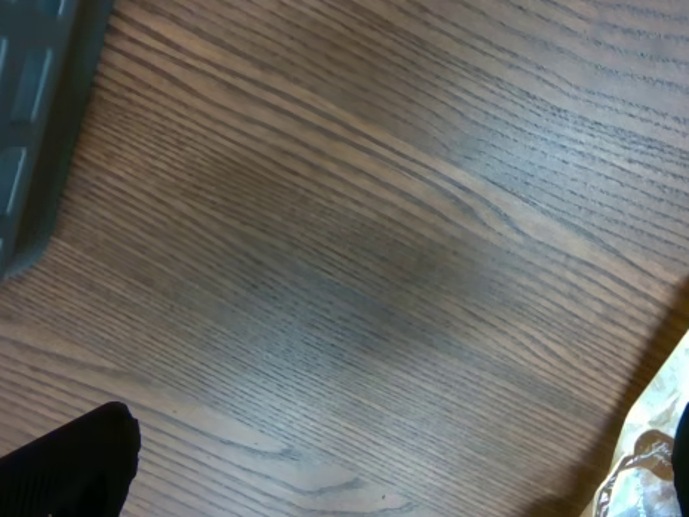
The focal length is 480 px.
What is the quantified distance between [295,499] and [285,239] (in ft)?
0.459

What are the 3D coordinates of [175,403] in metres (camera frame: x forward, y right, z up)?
(0.249, -0.084, -0.073)

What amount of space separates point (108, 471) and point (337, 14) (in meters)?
0.175

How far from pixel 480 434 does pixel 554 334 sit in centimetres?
6.2

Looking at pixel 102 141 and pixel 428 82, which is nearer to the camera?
pixel 428 82

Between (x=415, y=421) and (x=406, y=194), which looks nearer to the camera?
(x=406, y=194)

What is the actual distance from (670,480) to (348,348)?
0.160m

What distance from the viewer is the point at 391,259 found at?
8.44 inches

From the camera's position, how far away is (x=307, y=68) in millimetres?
200

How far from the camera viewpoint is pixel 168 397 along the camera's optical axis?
0.816ft

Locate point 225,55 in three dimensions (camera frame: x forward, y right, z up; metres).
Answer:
(0.203, -0.048, 0.084)

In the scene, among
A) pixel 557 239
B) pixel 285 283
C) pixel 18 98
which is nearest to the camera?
pixel 18 98

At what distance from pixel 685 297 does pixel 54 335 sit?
0.298 m

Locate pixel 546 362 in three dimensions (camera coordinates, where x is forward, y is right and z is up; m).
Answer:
(0.216, 0.094, -0.048)

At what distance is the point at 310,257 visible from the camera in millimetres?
219

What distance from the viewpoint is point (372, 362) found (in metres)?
0.228

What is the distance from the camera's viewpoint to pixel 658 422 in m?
0.075

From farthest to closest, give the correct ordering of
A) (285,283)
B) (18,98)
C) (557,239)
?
(285,283) > (557,239) > (18,98)

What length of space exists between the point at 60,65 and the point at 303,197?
0.101 meters

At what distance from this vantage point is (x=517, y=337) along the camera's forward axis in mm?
215

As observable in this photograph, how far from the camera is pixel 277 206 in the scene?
0.708 feet

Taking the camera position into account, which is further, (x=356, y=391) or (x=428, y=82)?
(x=356, y=391)

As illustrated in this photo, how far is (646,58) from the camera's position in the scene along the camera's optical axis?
180mm
